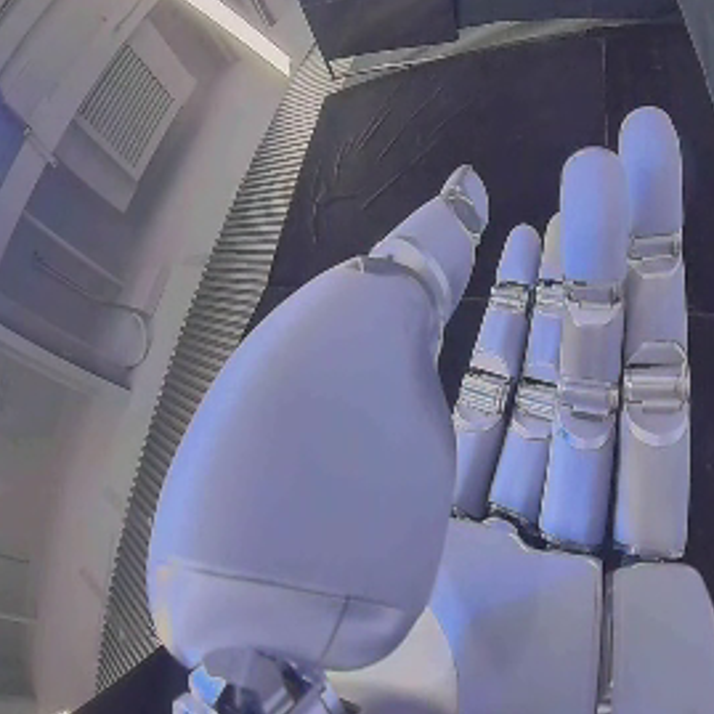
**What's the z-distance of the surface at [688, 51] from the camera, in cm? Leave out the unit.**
61.8

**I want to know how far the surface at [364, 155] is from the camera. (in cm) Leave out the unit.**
111.8

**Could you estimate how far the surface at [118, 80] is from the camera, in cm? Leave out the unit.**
130.3

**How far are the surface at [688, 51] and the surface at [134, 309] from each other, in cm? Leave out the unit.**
230.8

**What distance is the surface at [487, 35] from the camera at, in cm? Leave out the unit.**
101.7

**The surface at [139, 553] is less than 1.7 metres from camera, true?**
Yes.

